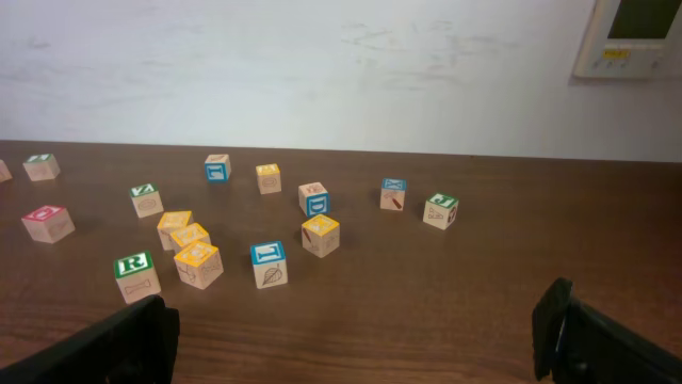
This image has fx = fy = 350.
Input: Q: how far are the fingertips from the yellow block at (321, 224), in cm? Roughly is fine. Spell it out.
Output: twenty-eight centimetres
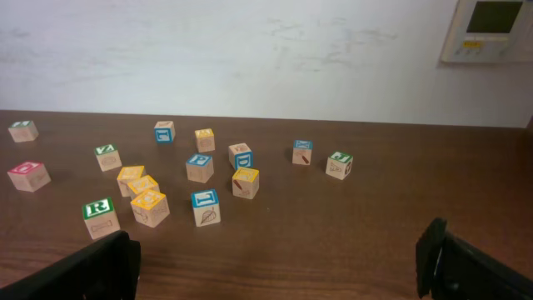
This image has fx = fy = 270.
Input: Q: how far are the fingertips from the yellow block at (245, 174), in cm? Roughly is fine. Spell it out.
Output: twenty-eight centimetres
